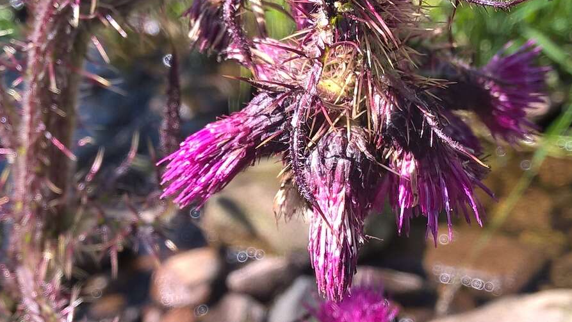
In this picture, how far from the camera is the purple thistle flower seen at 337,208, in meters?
In camera coordinates, the purple thistle flower seen at 337,208 has a depth of 0.178 meters.

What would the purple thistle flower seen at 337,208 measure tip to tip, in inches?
Measured end to end, the purple thistle flower seen at 337,208 is approximately 1.0 inches.

